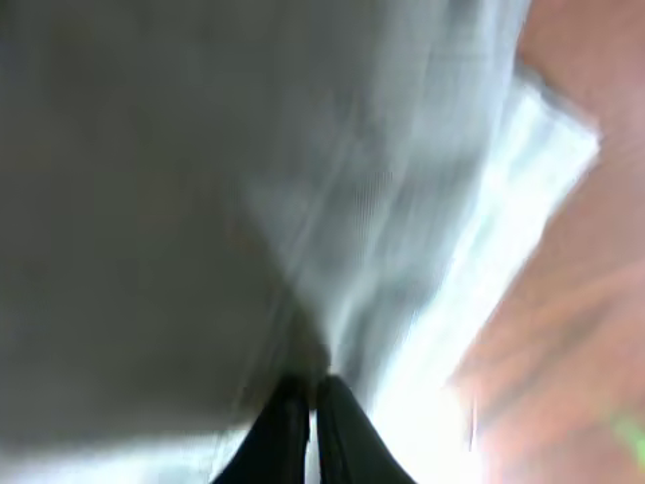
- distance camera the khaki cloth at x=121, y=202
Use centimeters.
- 8.7 cm
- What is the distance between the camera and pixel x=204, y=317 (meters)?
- 0.101 m
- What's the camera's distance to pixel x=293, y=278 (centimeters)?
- 10.5 cm
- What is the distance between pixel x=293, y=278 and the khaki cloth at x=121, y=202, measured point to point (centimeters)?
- 4.2 cm
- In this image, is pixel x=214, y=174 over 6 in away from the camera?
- No
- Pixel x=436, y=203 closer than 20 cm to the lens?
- Yes
